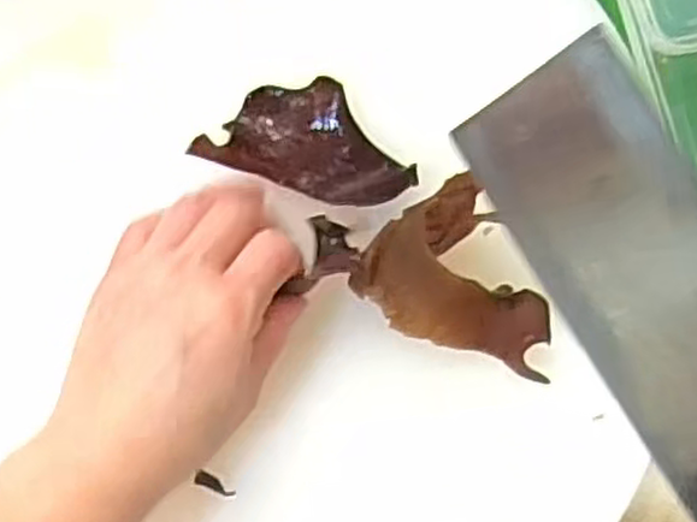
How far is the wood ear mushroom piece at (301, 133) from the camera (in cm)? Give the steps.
Endpoints: (187, 150), (416, 183)
Actual span ≈ 10.3 cm
Span in the image = √((416 - 187)² + (183 - 150)²) = 231 px
Focal length ≈ 850 px
Depth = focal length · actual span / span in the image = 850 · 10.3 / 231 = 37.9 cm
